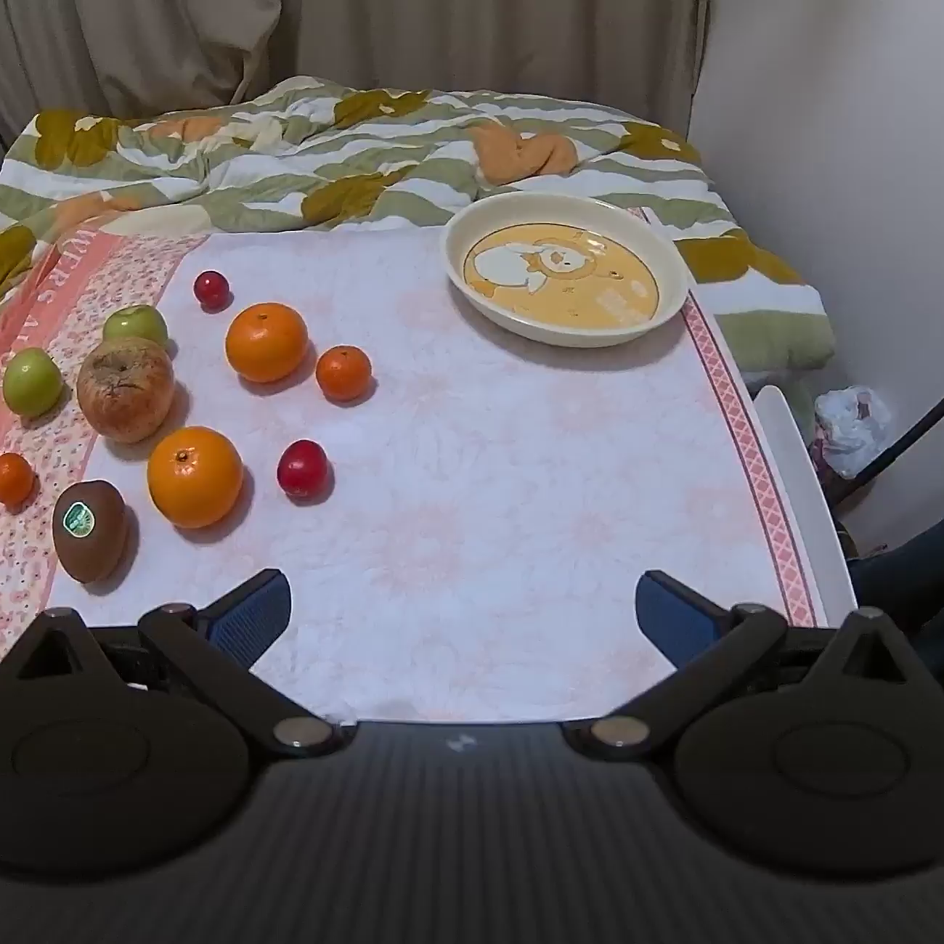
Claim one: the brownish apple is bigger than the small red tomato at (301,473). Claim two: the small red tomato at (301,473) is bigger than the brownish apple. Which claim is true, claim one or claim two? claim one
If this shot were displayed unmirrored, unlike a selfie preview, is the small red tomato at (301,473) on the right or left of the brownish apple? right
Which side of the frame, right or left, is free of the small red tomato at (301,473)? right
Which border of the image, right or left, is nearer to the kiwi? left
